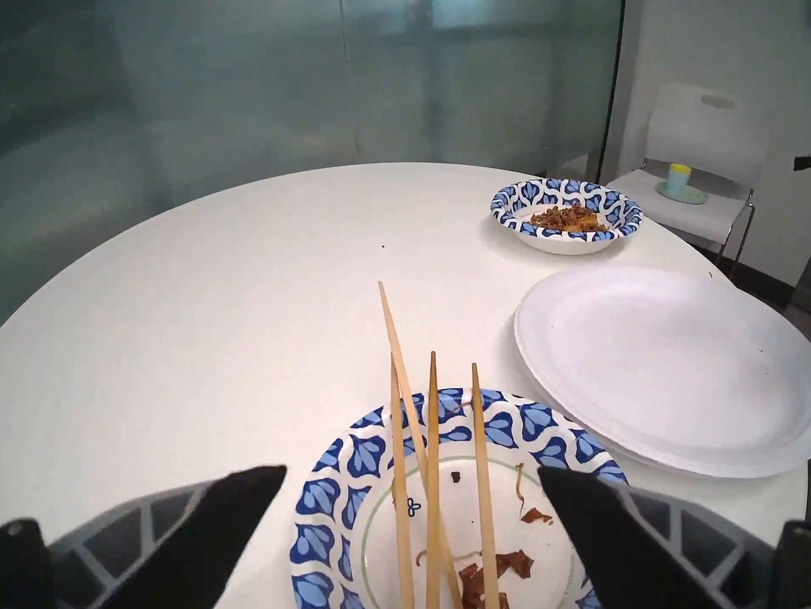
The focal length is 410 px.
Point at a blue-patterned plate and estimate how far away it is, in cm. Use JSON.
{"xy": [530, 197], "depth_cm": 55.0}
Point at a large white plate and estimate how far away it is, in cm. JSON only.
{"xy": [674, 365], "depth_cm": 32.1}
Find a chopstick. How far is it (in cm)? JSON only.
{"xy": [398, 415], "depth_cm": 25.6}
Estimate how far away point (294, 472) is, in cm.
28.2
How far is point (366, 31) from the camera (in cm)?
81.4
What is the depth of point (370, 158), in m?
0.997
